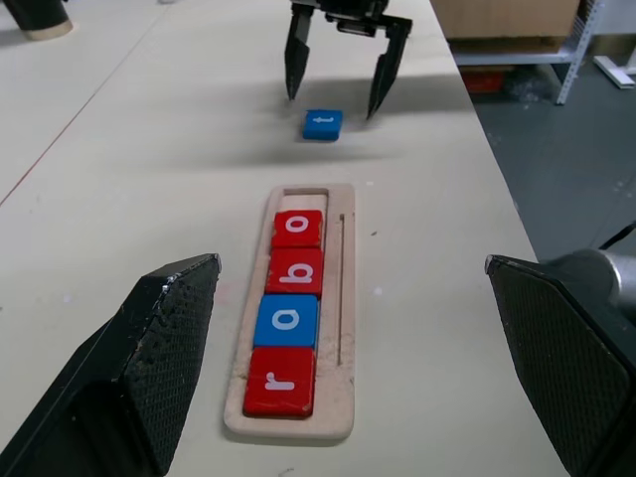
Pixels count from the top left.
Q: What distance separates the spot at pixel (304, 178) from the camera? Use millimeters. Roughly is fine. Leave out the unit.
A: 300
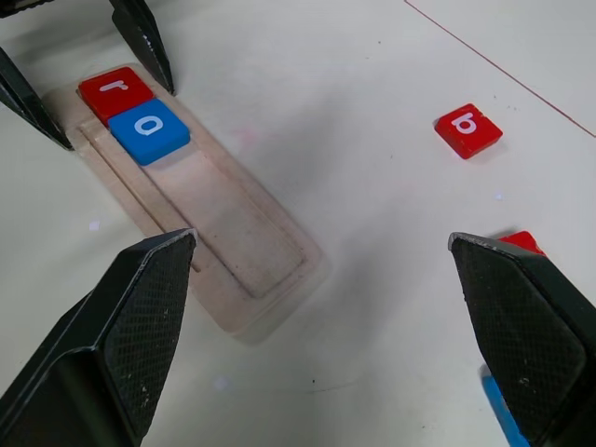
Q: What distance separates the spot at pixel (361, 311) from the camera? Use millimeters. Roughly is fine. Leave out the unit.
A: 176
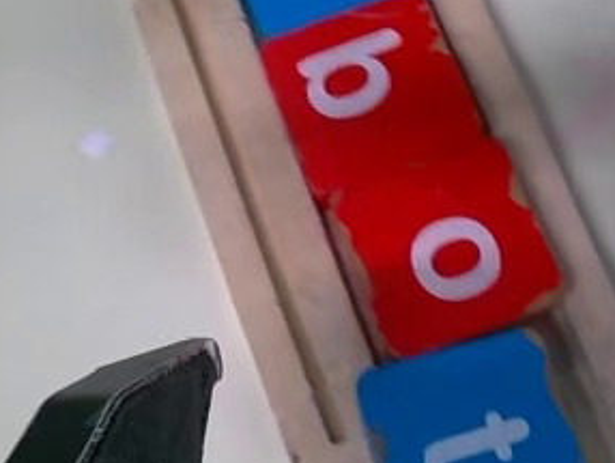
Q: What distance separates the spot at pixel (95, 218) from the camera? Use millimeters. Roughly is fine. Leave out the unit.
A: 163
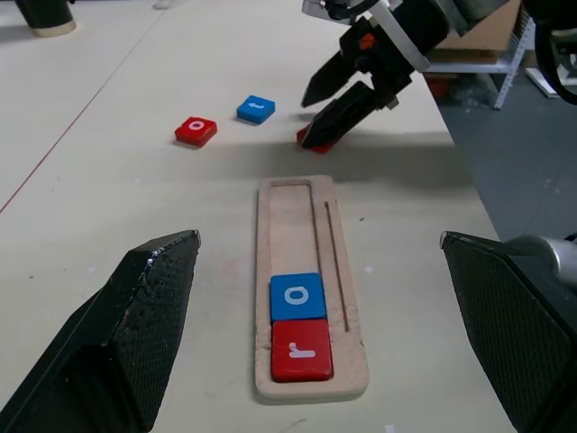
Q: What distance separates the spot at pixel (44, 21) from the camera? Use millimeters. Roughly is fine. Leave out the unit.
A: 533
